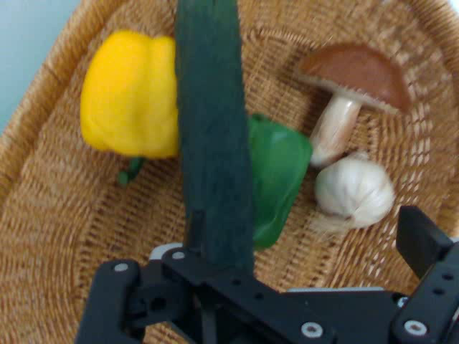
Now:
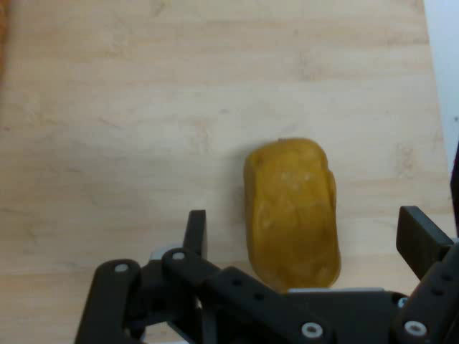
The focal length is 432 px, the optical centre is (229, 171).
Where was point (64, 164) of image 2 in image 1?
out of view
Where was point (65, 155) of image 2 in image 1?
out of view
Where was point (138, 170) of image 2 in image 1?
out of view
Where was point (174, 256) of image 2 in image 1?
on the gripper
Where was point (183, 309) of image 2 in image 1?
moved
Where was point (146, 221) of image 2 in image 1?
out of view
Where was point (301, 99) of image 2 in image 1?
out of view
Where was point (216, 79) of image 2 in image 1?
out of view
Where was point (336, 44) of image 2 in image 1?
out of view
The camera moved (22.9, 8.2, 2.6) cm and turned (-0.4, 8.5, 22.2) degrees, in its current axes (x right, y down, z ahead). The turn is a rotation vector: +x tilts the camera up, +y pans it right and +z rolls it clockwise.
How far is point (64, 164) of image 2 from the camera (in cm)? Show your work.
Same point in image 1: out of view, so can't triangulate
Estimated depth ~ 27.5 cm
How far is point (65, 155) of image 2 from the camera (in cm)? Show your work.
Same point in image 1: out of view, so can't triangulate
Estimated depth ~ 27.6 cm
